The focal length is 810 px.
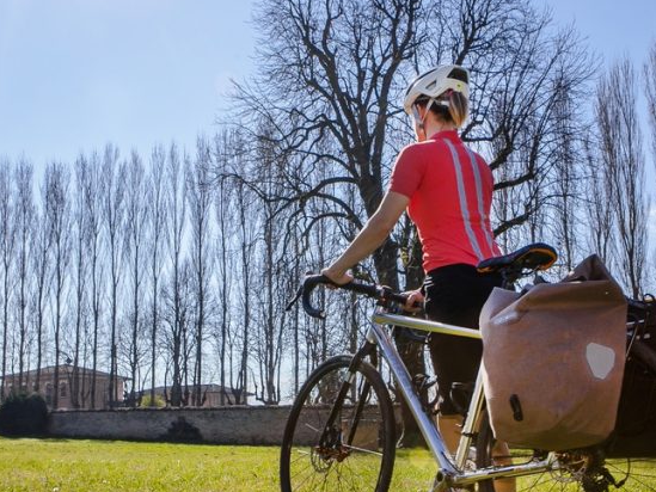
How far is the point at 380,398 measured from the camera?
341cm

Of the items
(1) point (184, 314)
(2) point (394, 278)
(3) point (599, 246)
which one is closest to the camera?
(2) point (394, 278)

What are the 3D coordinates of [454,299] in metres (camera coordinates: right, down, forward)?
(0.52, 0.22, 3.34)

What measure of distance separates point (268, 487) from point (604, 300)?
4.27 meters

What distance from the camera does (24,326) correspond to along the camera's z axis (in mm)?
43104

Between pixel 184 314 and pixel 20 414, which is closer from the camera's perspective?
pixel 20 414

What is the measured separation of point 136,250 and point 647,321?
39871 mm

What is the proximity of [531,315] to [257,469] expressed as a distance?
6.76m

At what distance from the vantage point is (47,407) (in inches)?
1326

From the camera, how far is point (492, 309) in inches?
105

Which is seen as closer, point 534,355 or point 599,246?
point 534,355

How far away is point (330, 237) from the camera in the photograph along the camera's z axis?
1983 cm

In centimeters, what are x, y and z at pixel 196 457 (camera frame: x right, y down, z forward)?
(-205, 330, 1256)

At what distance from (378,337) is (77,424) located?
3175 cm

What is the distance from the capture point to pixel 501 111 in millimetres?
19524

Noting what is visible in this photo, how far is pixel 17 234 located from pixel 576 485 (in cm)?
4444

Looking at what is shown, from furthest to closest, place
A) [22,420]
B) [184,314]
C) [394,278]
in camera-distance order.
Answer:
[184,314]
[22,420]
[394,278]

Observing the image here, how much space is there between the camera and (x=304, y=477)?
3799 millimetres

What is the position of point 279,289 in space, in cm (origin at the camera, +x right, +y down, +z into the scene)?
(-122, 109, 2020)

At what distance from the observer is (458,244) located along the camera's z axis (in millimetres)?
3422

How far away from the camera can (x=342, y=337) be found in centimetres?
2315

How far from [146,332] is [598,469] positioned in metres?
40.4
